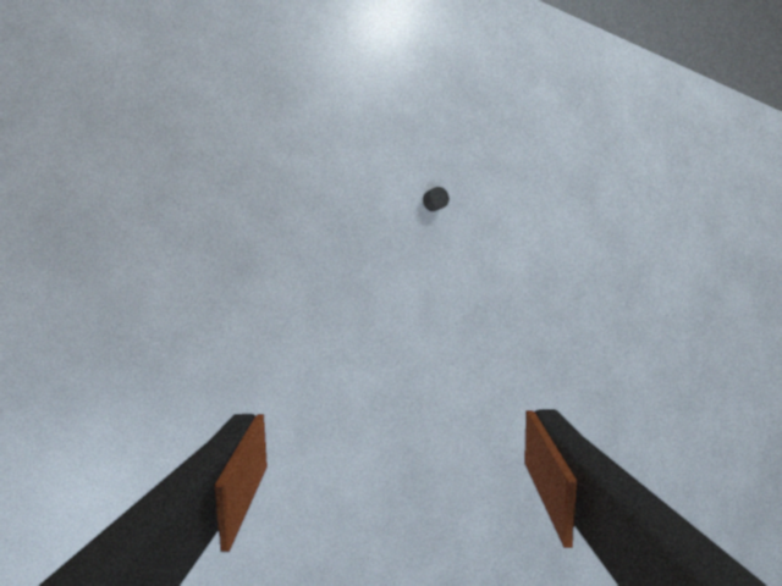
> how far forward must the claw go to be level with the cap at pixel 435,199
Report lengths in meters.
approximately 0.360 meters
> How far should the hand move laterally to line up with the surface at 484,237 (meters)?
right: 0.087 meters
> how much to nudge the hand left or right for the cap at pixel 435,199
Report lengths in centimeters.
right: 3.7 centimeters
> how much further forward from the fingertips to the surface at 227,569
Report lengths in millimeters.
approximately 217 millimeters
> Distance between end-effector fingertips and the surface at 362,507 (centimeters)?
approximately 33.1 centimeters
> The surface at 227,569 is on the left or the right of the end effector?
left
